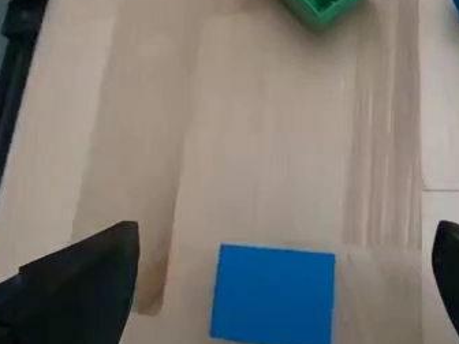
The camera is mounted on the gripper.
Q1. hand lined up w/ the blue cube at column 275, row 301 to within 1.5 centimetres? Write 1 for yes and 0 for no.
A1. 0

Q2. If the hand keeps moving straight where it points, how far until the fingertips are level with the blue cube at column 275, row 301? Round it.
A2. 2 centimetres

